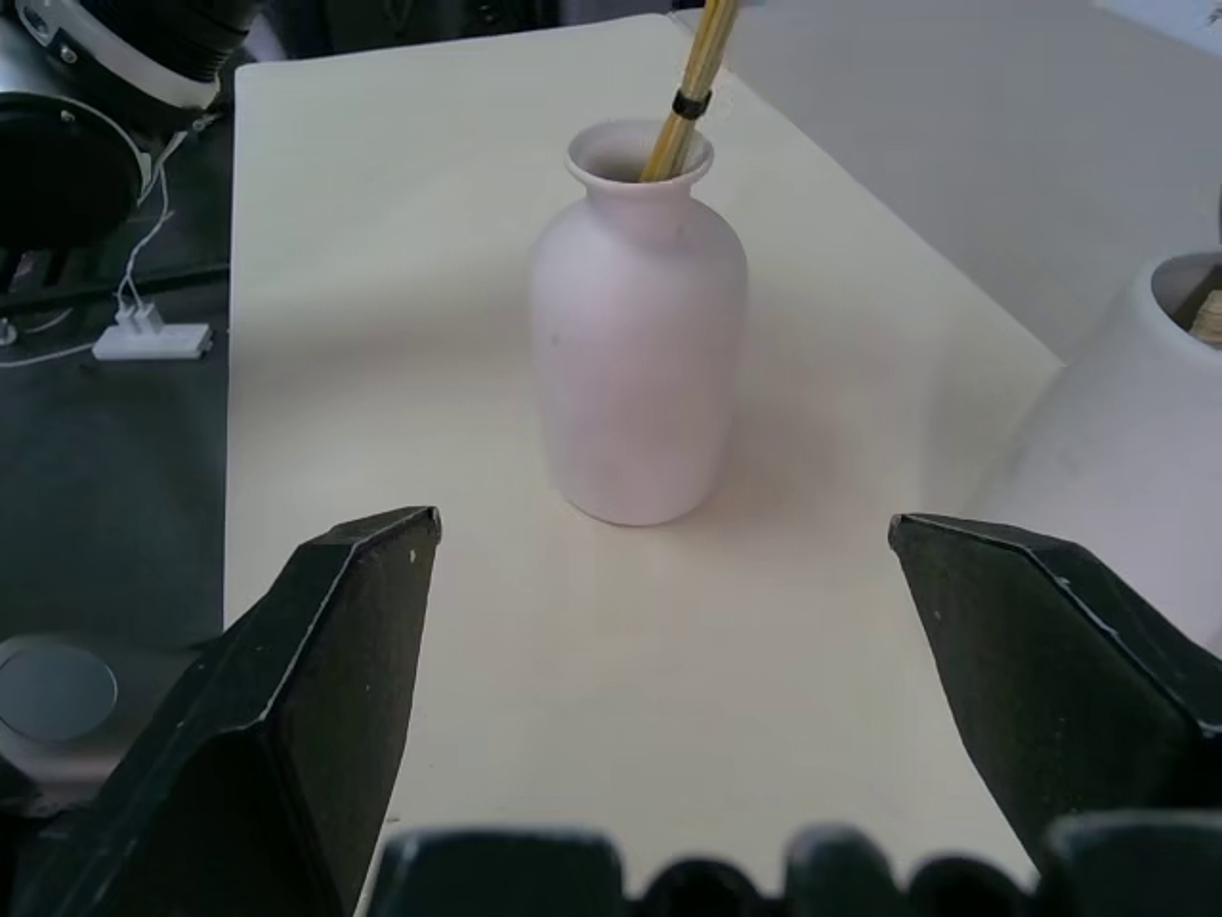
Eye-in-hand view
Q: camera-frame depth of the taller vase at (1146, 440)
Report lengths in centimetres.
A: 18.5
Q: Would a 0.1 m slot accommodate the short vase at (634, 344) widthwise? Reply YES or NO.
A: YES
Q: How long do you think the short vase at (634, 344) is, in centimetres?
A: 14.6
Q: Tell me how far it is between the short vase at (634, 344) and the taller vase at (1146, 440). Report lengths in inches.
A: 5.5
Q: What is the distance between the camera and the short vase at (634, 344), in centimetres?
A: 24.0
